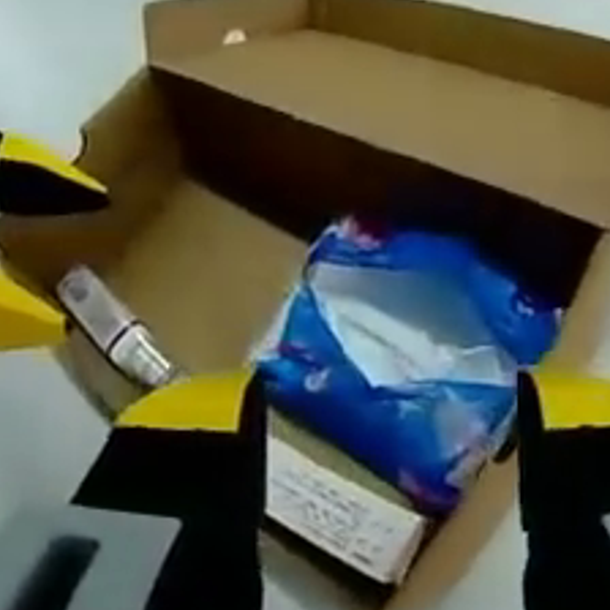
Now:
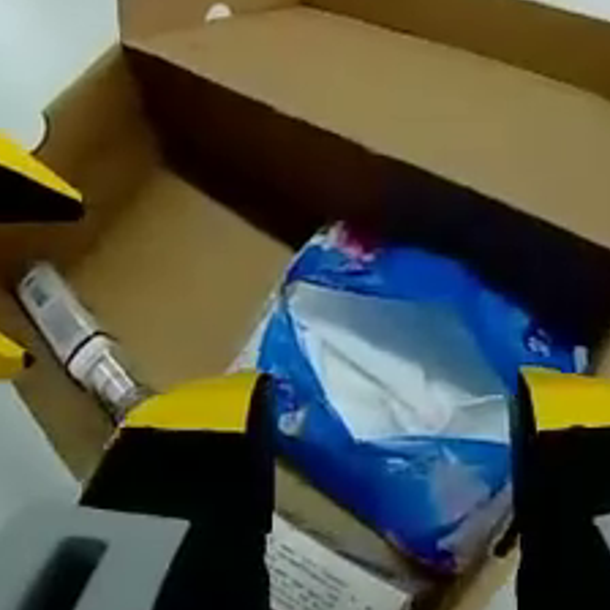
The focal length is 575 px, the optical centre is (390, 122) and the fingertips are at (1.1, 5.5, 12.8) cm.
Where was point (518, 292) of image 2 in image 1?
[505, 263]
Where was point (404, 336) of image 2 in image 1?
[410, 302]
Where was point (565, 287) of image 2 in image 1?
[543, 255]
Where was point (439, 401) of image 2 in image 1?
[442, 354]
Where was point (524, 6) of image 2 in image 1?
[509, 24]
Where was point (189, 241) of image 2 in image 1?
[213, 240]
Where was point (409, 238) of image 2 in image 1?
[413, 223]
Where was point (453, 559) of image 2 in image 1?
[460, 491]
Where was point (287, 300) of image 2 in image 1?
[308, 281]
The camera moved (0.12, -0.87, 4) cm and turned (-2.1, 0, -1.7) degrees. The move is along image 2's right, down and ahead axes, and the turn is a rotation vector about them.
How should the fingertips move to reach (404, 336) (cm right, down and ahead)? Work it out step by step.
Match in image 1: (410, 302)
Lens distortion: small
With the camera's turn undone = (410, 302) rotated by (2.1, 0, 1.7) degrees = (405, 280)
Shift in y = 280 - 336 = -56 px
Pixels from centre = 280 - 122 = 158 px
Depth = (focal length * move down - pixels from centre * move ahead) / shift = (575 * (-0.87) - 158 * 4) / (-56) = (-500.25 - 632) / (-56) = -1132.25 / (-56) = 20.2 cm
Right of the camera ≈ 0.5 cm
Down from the camera ≈ 7.9 cm
From the fingertips = (right, down, depth) - fingertips = (0.5, 7.9, 20.2) - (1.1, 5.5, 12.8) = (-0.6, 2.4, 7.4) cm
Between the fingers? no
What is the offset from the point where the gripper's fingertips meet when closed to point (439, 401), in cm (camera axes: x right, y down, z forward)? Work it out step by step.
Match in image 1: (442, 354)
Lens distortion: too large to triangulate
Estimated depth ≈ 17.3 cm
Right of the camera ≈ 1.6 cm
Down from the camera ≈ 9.2 cm
From the fingertips = (right, down, depth) - fingertips = (1.6, 9.2, 17.3) - (1.1, 5.5, 12.8) = (0.5, 3.7, 4.5) cm
Between the fingers? no
